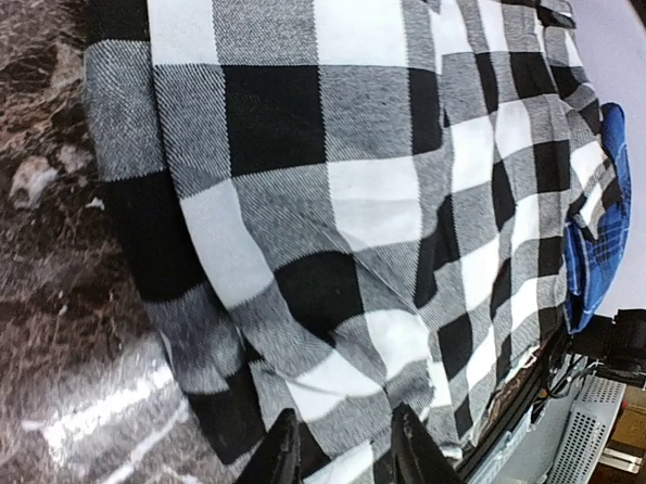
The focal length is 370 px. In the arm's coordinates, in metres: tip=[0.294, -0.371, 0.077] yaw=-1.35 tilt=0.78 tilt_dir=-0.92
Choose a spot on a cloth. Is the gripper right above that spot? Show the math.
Cloth: at (349, 153)
Where the gripper would land: (267, 369)
Offset right in the picture ≈ 0.038 m
Offset up in the picture ≈ 0.074 m
Picture right, in the arm's axes = (cos(yaw), sin(yaw)) = (cos(-1.35), sin(-1.35)) = (0.219, -0.976)
Picture up, in the arm's axes = (-sin(yaw), cos(yaw)) = (0.976, 0.219)
Move = offset right × picture right + offset up × picture up = 0.038 × (0.219, -0.976) + 0.074 × (0.976, 0.219) = (0.081, -0.021) m
Target = tip + move = (0.294, -0.371) + (0.081, -0.021) = (0.375, -0.392) m
Distance to move = √(0.081² + (-0.021)²) = 0.084 m
Lined up (within 0.02 m)? 0.084 ≥ 0.02, so no
